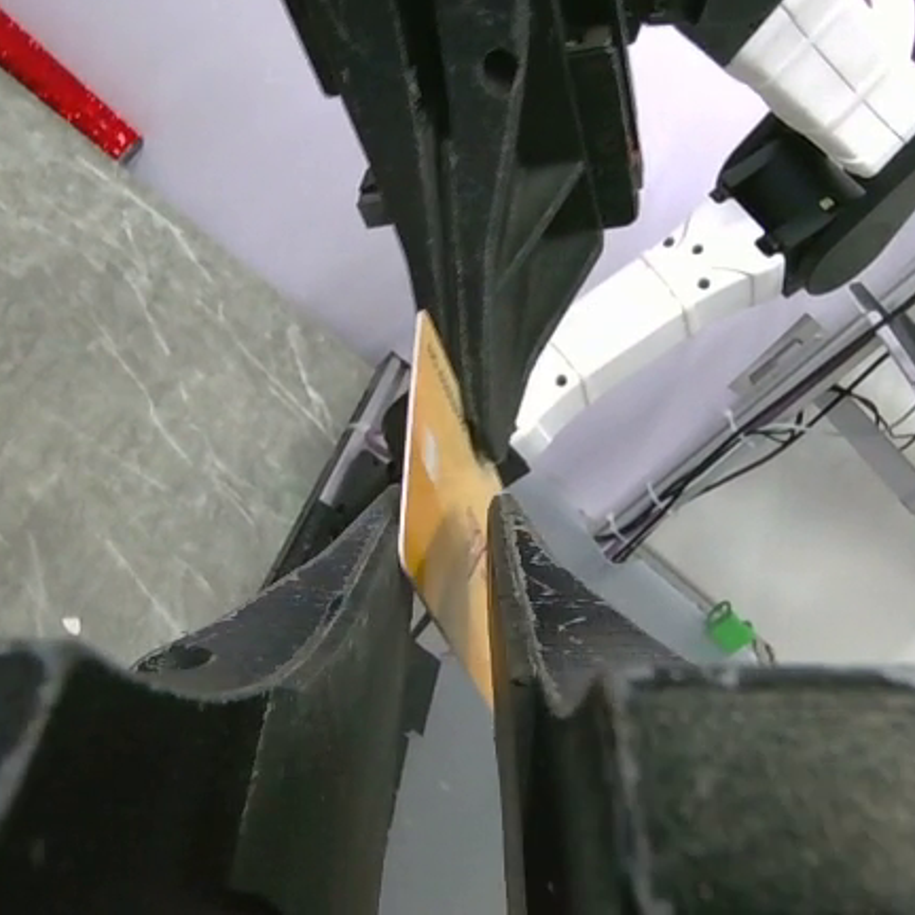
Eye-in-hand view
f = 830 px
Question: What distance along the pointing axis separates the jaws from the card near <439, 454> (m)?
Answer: 0.006

